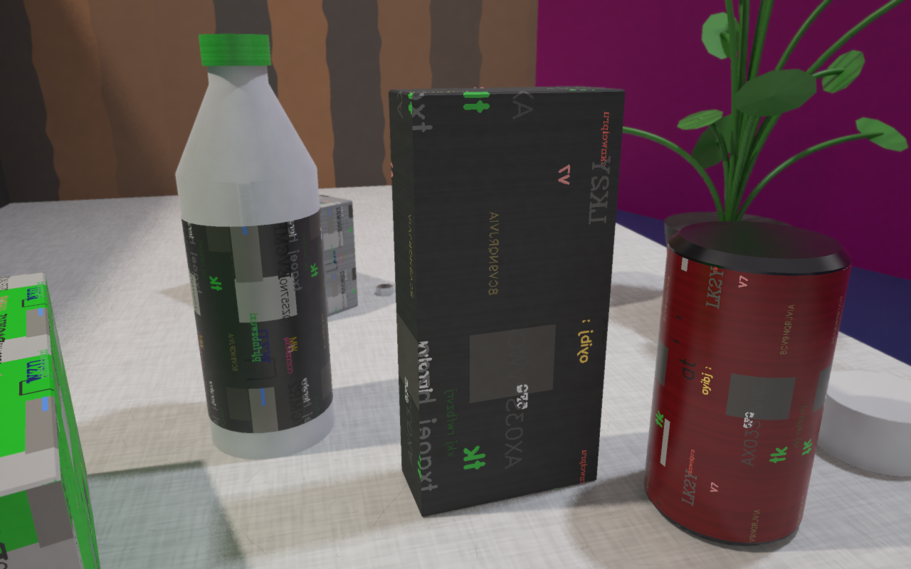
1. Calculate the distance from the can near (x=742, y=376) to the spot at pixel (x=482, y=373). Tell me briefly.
Close to 0.099 metres.
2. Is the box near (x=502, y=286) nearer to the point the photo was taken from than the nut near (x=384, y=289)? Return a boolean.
True
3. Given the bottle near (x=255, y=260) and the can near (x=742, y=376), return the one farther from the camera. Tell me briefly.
I think the bottle.
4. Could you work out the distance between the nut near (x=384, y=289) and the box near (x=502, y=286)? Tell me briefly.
roughly 0.304 metres
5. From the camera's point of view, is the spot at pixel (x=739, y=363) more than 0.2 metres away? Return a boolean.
True
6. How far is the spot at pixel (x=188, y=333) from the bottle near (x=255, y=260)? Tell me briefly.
The distance is about 0.218 metres.
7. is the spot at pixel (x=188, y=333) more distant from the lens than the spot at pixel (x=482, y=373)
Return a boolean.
True
